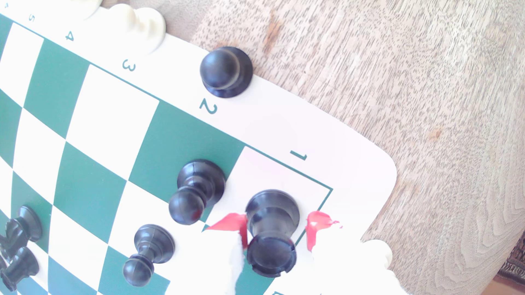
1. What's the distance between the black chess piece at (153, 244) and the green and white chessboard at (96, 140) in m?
0.050
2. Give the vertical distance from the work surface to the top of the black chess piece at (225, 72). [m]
0.028
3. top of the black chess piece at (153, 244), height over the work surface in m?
0.030
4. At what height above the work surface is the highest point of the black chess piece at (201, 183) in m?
0.029
